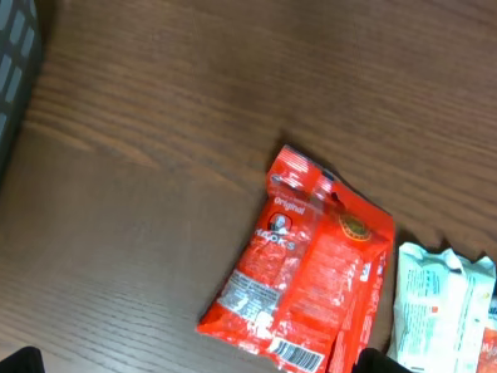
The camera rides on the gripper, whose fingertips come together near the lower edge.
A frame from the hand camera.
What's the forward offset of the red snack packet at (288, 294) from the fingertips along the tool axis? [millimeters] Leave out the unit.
188
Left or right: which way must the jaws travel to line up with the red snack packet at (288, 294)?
right
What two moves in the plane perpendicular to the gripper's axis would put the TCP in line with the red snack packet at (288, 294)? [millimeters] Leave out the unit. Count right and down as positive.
72, 112
